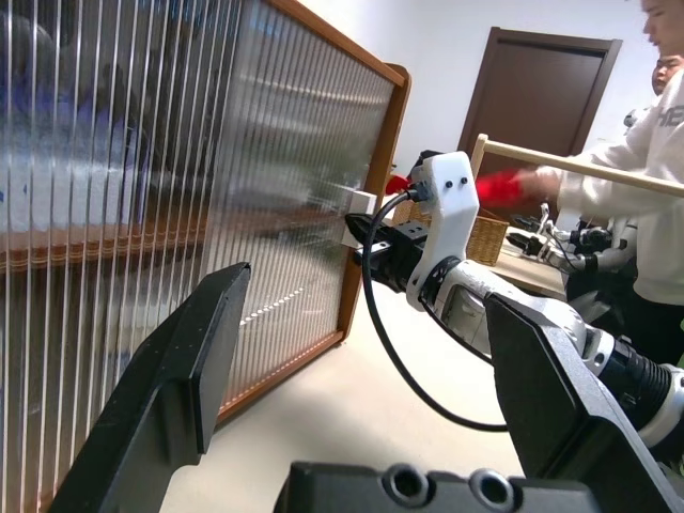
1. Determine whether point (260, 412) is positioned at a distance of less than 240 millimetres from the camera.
nope
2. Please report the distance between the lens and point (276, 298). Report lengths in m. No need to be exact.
around 0.35 metres
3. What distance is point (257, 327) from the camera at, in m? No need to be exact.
around 0.34 metres
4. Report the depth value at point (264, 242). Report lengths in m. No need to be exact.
around 0.31 metres
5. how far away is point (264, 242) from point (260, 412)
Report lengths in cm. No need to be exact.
around 17 centimetres
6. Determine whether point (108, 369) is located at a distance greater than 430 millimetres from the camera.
nope
